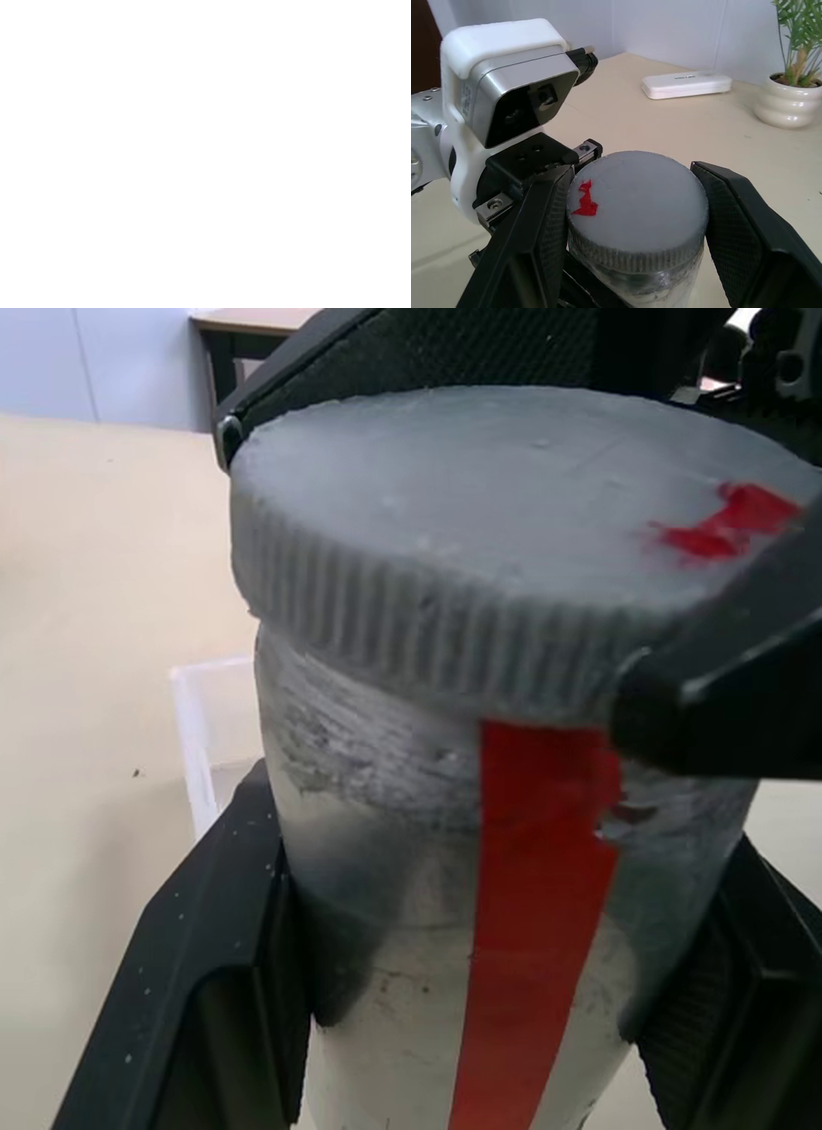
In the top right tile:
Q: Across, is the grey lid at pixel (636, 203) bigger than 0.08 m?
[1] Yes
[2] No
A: 2
